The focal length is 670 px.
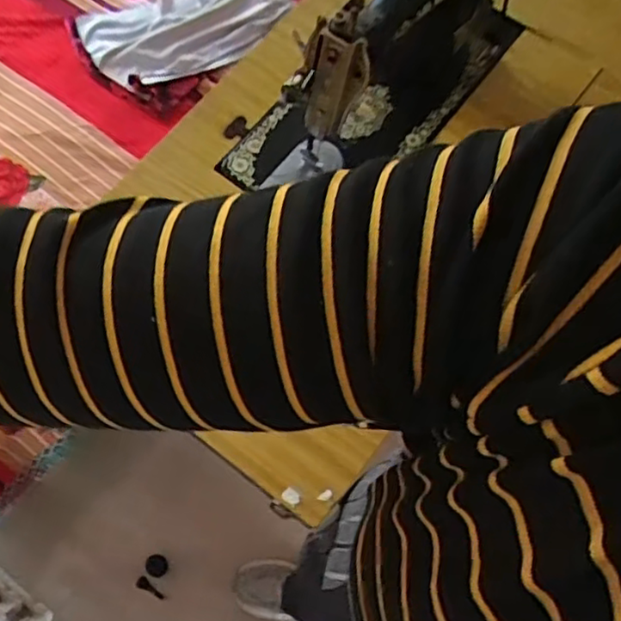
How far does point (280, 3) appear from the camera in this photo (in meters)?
1.344

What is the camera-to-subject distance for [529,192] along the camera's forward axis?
8.41 inches

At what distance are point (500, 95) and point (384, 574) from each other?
785mm

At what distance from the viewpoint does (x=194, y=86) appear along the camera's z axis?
3.961 ft

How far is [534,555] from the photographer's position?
0.217 meters

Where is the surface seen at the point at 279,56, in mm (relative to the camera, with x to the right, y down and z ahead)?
(-49, -321, 906)

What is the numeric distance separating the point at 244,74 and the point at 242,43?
1.389 ft

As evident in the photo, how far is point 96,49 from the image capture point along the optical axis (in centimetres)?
121.3

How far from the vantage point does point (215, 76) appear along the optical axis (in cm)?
124.3

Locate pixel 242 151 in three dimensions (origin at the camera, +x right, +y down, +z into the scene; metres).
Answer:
(-0.090, -0.189, 0.838)

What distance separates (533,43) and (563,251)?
87.3 centimetres

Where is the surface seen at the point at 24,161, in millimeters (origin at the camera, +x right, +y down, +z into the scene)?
(-479, -245, 1074)

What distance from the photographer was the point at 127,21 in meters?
1.241

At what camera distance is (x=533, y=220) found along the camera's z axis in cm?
21.0

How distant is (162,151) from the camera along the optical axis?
81.8cm
